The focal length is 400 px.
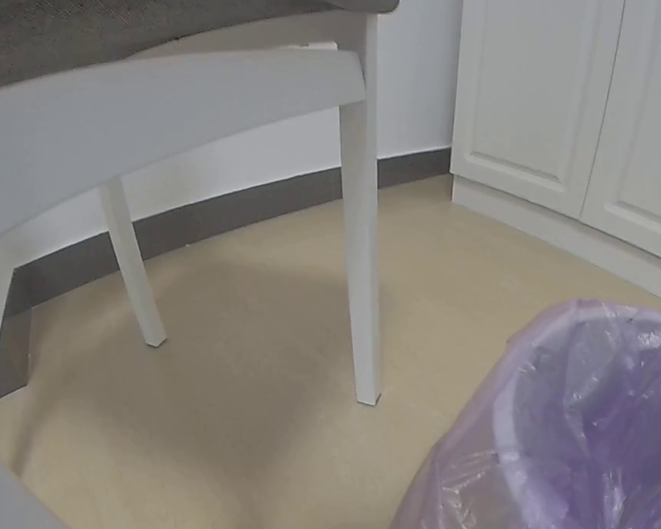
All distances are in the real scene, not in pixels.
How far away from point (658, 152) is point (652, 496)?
2.105ft

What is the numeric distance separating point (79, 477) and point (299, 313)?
406mm

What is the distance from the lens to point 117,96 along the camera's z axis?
0.403 feet

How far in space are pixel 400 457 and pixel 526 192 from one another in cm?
71.6

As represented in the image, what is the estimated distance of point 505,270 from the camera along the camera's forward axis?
76.0 cm

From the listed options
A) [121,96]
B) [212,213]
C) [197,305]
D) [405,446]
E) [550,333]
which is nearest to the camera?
[121,96]

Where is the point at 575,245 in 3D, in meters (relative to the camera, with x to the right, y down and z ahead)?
(0.544, -0.063, 0.801)

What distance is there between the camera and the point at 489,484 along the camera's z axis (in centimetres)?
13.2

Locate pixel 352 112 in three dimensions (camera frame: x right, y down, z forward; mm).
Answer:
(15, -125, 328)

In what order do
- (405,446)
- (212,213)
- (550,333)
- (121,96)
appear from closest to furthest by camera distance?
1. (121,96)
2. (550,333)
3. (405,446)
4. (212,213)

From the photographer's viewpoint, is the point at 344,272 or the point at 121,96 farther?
the point at 344,272

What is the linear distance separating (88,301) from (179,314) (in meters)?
0.243

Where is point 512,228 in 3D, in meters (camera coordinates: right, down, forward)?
(0.448, -0.103, 0.942)

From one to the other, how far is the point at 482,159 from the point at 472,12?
1.175 ft

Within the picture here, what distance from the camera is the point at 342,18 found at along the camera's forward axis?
0.295 m

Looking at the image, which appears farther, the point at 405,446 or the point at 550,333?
the point at 405,446

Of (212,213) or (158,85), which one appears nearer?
(158,85)

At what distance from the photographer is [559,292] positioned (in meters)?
0.680

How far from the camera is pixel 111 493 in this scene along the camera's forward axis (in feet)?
1.295

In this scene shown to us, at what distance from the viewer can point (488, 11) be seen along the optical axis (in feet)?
2.670

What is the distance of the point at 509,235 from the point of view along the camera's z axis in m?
0.909

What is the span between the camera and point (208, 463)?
1.391ft

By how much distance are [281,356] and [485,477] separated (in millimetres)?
469
